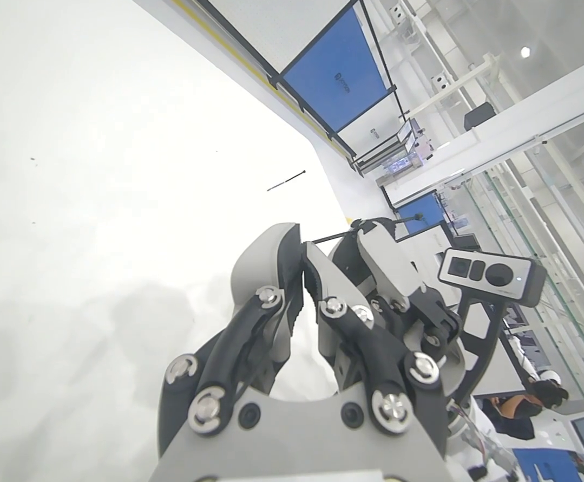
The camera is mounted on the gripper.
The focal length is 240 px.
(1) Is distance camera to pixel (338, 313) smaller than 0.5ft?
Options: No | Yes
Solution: Yes
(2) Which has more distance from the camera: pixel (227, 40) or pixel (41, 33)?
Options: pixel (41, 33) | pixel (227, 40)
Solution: pixel (227, 40)
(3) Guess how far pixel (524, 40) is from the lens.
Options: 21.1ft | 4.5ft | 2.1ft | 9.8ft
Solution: 9.8ft
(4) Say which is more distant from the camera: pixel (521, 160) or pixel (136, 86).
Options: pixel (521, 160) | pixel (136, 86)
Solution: pixel (521, 160)
